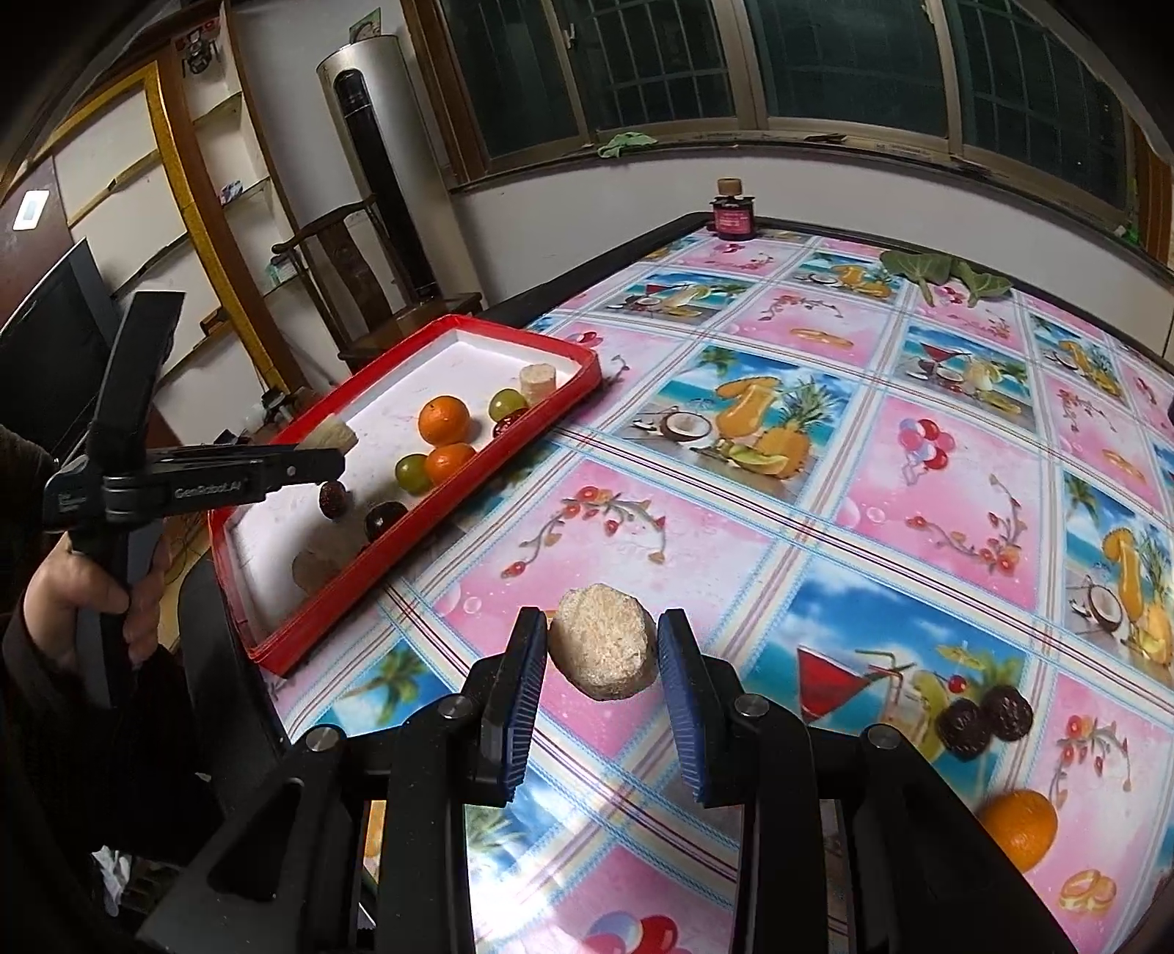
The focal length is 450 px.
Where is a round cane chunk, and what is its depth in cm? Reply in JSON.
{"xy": [604, 652], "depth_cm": 11.8}
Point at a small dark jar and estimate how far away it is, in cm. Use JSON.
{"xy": [732, 210], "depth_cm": 49.9}
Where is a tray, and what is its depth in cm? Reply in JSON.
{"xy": [412, 529], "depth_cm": 23.5}
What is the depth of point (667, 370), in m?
0.327
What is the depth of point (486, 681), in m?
0.089
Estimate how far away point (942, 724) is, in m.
0.126
